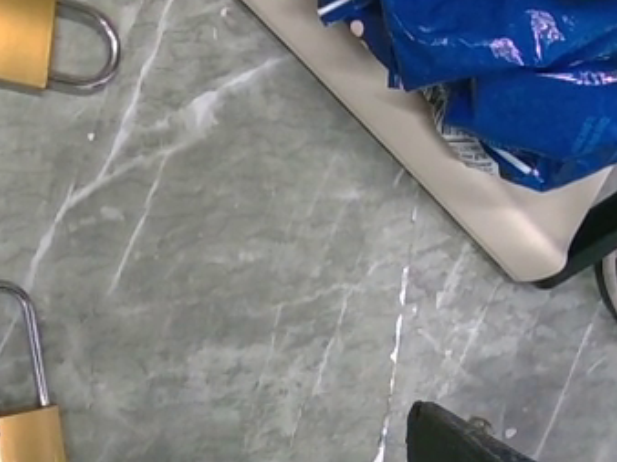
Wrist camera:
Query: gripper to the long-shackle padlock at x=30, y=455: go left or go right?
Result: Left
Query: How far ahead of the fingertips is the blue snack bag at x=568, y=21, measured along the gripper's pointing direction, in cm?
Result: About 12.3cm
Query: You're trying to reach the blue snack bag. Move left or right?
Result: Right
